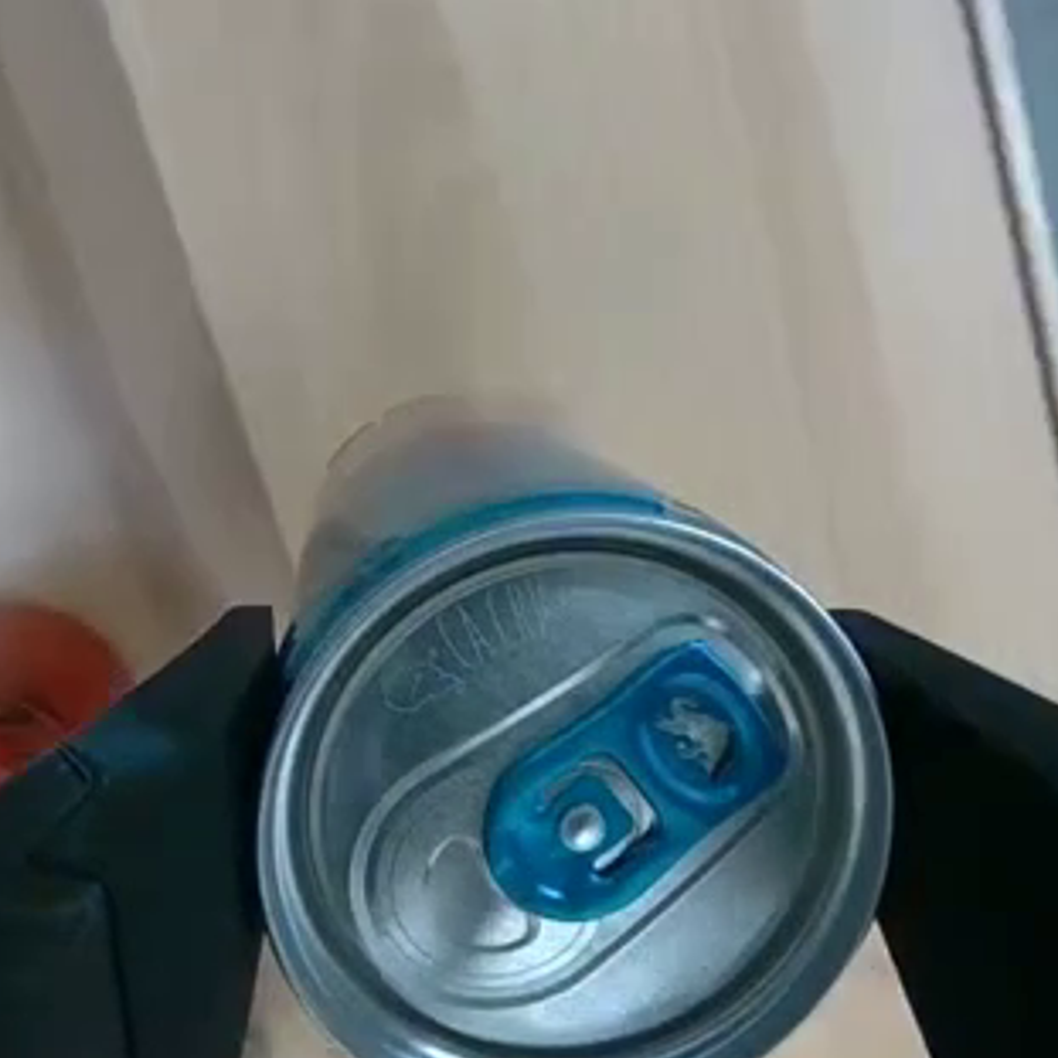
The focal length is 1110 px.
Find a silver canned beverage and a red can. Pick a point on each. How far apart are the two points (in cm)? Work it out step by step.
Silver canned beverage: at (576, 784), depth: about 8.9 cm
Red can: at (8, 675), depth: about 23.2 cm
Difference across the image: about 10.8 cm
Depth difference = 23.2 - 8.9 = 14.3 cm
Distance = sqrt(difference across the image^2 + depth difference^2) = sqrt(10.8^2 + 14.3^2) = 17.9 cm
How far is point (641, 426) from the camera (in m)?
0.265
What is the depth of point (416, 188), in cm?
24.9
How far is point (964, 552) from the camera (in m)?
0.286
